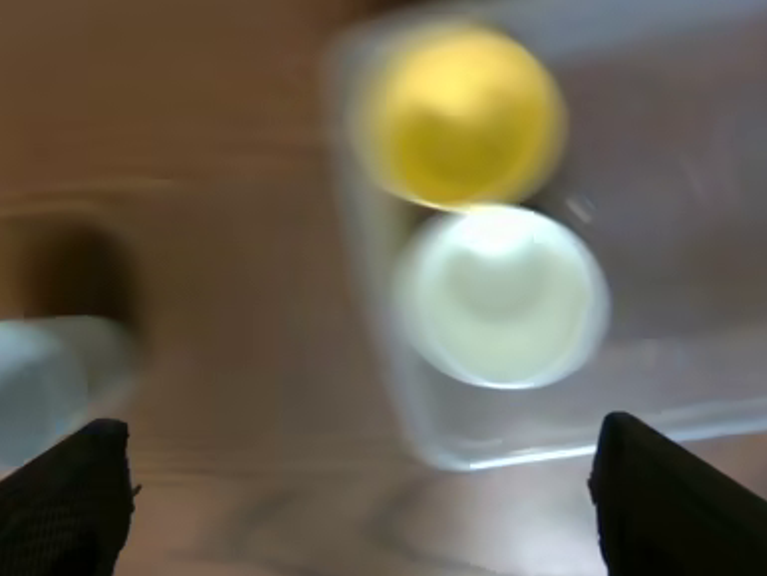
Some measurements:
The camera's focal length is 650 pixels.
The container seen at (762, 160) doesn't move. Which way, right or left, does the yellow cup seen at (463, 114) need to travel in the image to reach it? right
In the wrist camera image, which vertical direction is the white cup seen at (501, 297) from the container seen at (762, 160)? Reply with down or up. down
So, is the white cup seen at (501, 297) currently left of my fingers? no
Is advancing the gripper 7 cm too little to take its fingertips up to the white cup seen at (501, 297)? yes
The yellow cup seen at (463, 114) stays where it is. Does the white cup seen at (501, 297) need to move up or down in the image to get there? up
